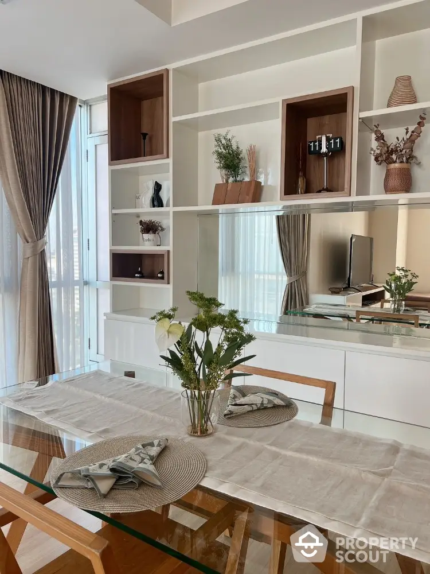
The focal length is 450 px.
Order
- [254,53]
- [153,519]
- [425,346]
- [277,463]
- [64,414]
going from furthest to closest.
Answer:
1. [254,53]
2. [425,346]
3. [64,414]
4. [277,463]
5. [153,519]

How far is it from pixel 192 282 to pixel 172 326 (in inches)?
80.6

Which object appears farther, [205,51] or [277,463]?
[205,51]

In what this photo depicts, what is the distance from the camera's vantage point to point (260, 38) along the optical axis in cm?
266

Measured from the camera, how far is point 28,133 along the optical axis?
11.1 ft

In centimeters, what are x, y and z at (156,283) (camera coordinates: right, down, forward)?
(-42, -3, 324)

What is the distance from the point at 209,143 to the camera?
331 cm

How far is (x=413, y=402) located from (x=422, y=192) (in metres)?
1.13

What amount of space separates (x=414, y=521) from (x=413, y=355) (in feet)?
4.49

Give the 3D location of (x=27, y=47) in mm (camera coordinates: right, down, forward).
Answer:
(-1163, -1487, 2799)

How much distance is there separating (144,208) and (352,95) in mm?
1612

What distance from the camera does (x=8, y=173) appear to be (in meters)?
3.28

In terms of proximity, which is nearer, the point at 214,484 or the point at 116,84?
the point at 214,484

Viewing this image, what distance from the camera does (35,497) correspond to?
1.47m

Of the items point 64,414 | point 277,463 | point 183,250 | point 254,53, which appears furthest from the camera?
point 183,250

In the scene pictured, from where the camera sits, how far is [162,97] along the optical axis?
11.3ft

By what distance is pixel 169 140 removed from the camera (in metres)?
3.10

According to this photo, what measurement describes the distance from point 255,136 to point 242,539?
2649 mm

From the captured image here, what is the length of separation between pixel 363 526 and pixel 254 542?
0.78 ft

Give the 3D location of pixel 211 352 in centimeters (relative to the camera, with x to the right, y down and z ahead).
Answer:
(-1, 20, 136)

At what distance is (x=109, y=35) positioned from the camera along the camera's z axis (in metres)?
2.62

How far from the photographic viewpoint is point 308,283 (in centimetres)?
294
